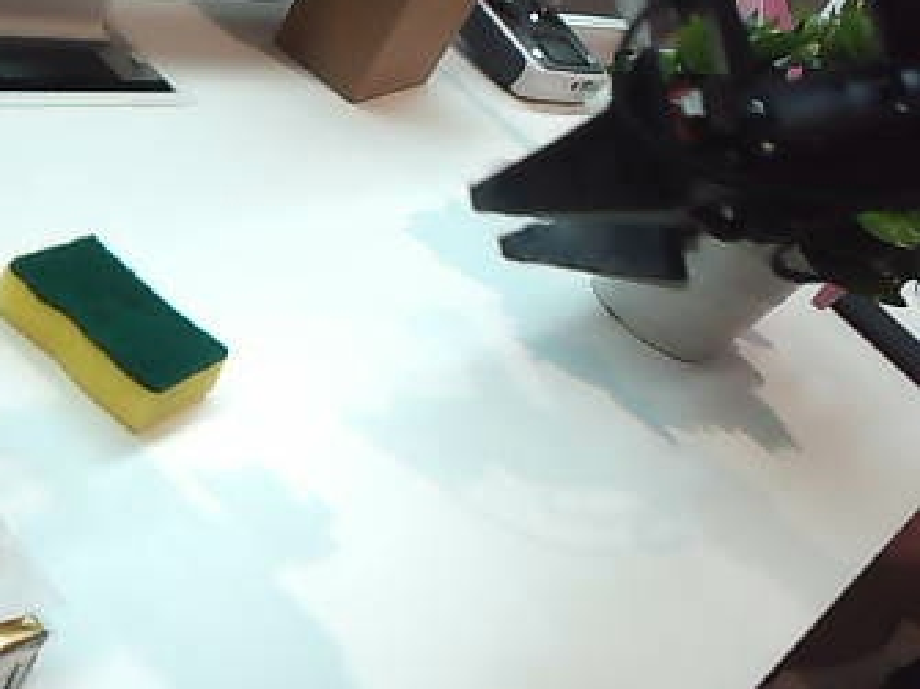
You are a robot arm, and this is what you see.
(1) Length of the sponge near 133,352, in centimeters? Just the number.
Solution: 11.3
